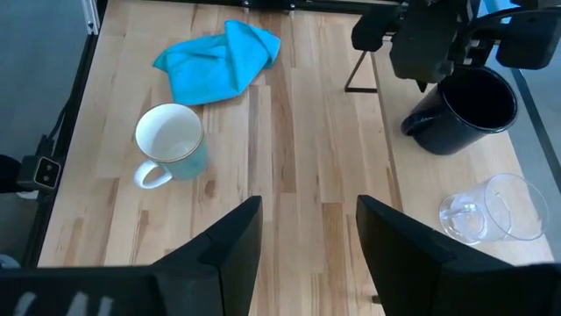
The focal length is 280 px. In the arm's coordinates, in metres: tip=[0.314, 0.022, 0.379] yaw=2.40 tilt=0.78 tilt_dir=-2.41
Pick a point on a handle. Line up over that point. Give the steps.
Handle: pixel (419, 118)
Going straight down, the gripper lands at: (270, 266)
Error right in the image ≈ 0.183 m
Error up in the image ≈ 0.172 m
Image right, in the arm's axes = (cos(yaw), sin(yaw)) = (cos(2.40), sin(2.40)) = (-0.737, 0.675)
Image up, in the arm's axes = (-sin(yaw), cos(yaw)) = (-0.675, -0.737)
Move = error right × image right + error up × image up = 0.183 × (-0.737, 0.675) + 0.172 × (-0.675, -0.737) = (-0.251, -0.003) m
Target = tip + move = (0.314, 0.022) + (-0.251, -0.003) = (0.063, 0.019) m
Distance to move = √((-0.251)² + (-0.003)²) = 0.251 m
Lined up before the move (within 0.02 m)? 0.251 ≥ 0.02, so no
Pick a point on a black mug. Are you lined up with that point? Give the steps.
Black mug: pixel (468, 109)
Going straight down, the gripper lands at: (270, 266)
Error right in the image ≈ 0.263 m
Error up in the image ≈ 0.195 m
Image right, in the arm's axes = (cos(yaw), sin(yaw)) = (cos(2.40), sin(2.40)) = (-0.737, 0.675)
Image up, in the arm's axes = (-sin(yaw), cos(yaw)) = (-0.675, -0.737)
Move = error right × image right + error up × image up = 0.263 × (-0.737, 0.675) + 0.195 × (-0.675, -0.737) = (-0.325, 0.034) m
Target = tip + move = (0.314, 0.022) + (-0.325, 0.034) = (-0.011, 0.056) m
Distance to move = √((-0.325)² + 0.034²) = 0.327 m
Lined up (within 0.02 m)? 0.327 ≥ 0.02, so no
